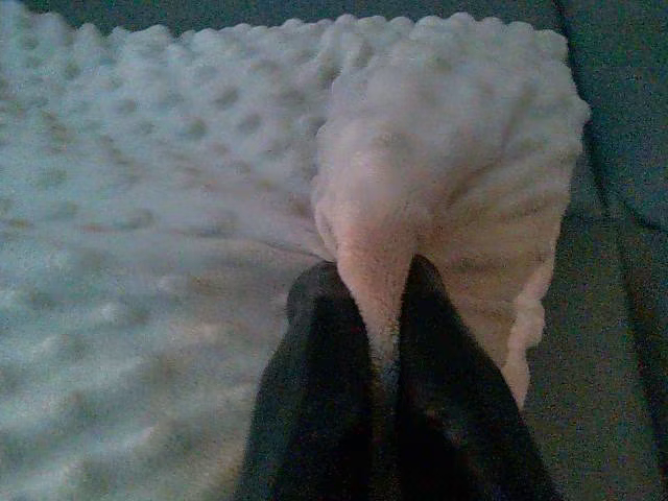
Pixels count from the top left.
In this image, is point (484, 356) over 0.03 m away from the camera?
Yes
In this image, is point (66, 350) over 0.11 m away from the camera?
No
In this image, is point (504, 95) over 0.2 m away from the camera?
No
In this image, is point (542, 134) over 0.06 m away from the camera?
Yes
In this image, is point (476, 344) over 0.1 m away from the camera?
No
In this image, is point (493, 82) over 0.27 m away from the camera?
No
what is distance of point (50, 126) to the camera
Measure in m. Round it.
0.15
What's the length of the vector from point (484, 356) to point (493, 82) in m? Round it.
0.10
